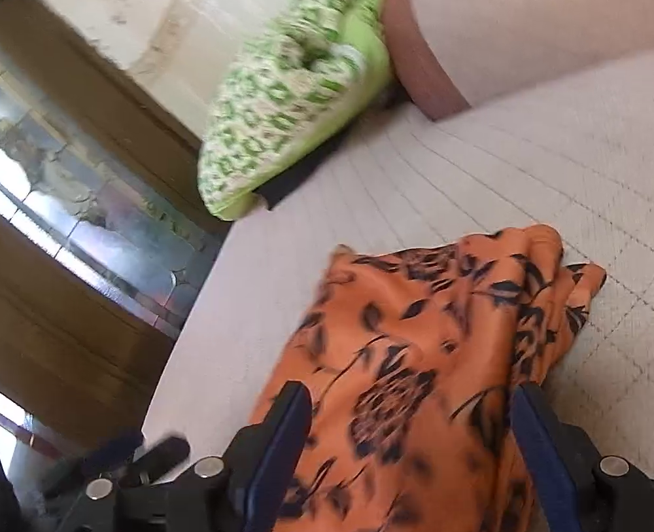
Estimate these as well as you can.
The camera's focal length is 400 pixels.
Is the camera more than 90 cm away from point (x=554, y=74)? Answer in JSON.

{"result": false}

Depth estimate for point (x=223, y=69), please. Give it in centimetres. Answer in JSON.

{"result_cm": 109.3}

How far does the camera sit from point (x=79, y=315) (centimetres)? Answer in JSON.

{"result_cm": 98.0}

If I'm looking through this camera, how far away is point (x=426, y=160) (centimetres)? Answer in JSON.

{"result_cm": 47.8}

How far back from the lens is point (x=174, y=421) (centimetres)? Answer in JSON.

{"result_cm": 57.3}

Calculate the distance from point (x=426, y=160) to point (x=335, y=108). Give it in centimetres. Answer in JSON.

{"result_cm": 14.6}

